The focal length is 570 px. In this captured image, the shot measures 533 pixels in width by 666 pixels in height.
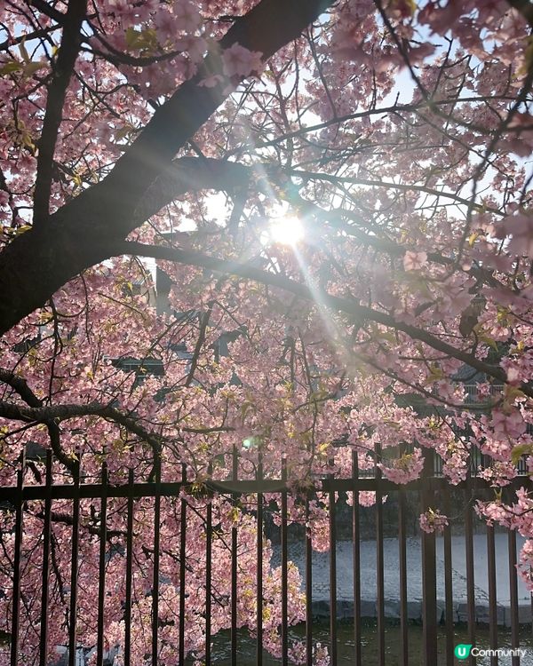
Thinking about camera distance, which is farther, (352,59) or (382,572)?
(382,572)

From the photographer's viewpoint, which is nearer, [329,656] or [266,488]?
[266,488]

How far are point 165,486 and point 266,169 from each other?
1.90 meters

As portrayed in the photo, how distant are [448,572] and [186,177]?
2756 millimetres

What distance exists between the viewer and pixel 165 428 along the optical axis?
171 inches

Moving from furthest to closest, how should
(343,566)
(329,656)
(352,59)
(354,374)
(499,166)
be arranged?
(343,566), (329,656), (499,166), (354,374), (352,59)

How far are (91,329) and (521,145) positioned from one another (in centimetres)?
385

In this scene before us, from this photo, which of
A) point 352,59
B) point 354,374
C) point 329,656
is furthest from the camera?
point 329,656

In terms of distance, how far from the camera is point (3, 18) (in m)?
3.52

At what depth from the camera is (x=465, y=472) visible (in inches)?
146

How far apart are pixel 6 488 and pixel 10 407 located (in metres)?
0.56

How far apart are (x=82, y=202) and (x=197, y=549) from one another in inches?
158

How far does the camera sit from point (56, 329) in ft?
11.0

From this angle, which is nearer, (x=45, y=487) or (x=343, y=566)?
(x=45, y=487)

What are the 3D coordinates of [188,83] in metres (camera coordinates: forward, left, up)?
(2.00, 0.27, 0.87)

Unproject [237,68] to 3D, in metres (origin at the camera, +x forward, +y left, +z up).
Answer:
(1.74, 0.09, 0.81)

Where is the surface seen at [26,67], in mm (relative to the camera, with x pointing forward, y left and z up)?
(1690, 713, 790)

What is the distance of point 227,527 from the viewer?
5.20 m

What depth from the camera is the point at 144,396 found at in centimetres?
445

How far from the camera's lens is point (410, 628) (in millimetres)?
10031

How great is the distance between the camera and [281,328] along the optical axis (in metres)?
4.40

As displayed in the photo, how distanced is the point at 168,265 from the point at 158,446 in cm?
159

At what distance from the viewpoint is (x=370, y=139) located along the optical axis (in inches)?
148
